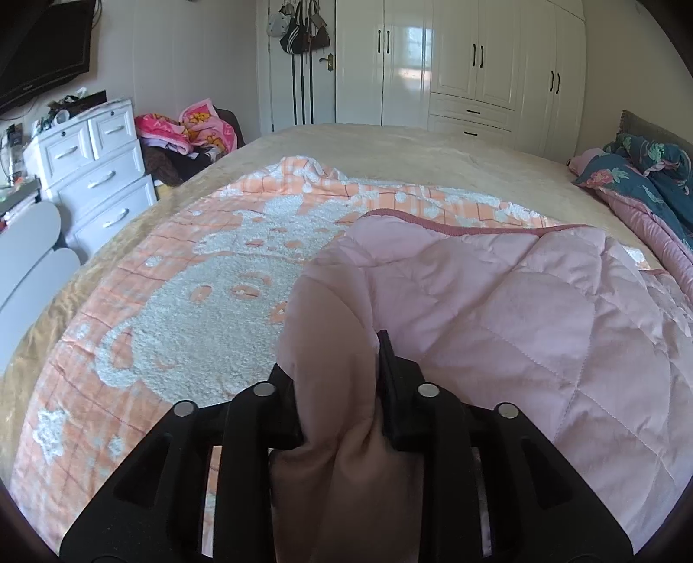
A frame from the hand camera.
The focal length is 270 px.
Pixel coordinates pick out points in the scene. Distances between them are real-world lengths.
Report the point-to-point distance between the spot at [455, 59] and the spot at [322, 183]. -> 219.1 centimeters or so.
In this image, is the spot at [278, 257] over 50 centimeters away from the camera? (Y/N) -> N
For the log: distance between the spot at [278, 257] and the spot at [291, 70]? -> approx 295.5 centimeters
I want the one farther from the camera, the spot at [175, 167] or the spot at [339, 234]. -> That's the spot at [175, 167].
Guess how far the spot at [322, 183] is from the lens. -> Around 41.5 centimeters.
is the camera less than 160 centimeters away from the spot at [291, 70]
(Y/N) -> N
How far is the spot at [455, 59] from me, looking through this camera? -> Looks like 152.3 centimeters.
